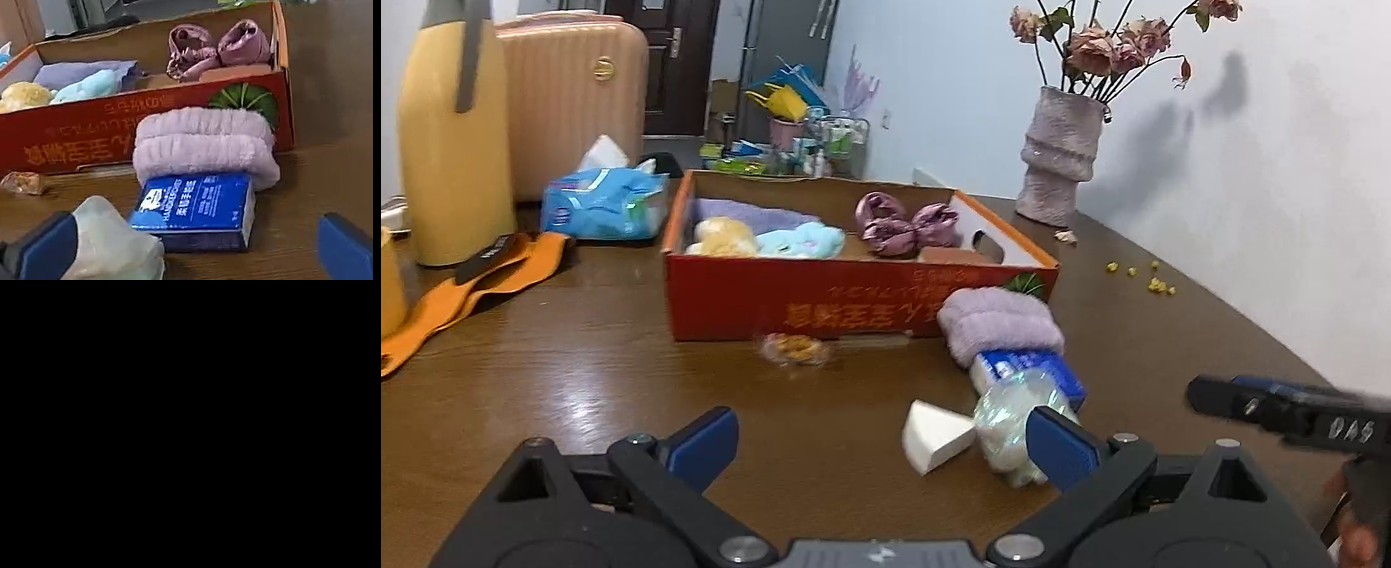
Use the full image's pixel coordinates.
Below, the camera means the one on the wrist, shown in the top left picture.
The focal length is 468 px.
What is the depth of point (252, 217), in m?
0.293
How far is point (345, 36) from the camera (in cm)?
57.6
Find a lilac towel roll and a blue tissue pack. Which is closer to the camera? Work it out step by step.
Lilac towel roll: pixel (204, 150), depth ≈ 31.3 cm
Blue tissue pack: pixel (194, 211), depth ≈ 28.0 cm
Compare the depths: 28.0 < 31.3
Answer: blue tissue pack
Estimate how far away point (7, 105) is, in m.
0.434
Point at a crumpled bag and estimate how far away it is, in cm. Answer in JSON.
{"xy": [113, 262], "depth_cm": 22.7}
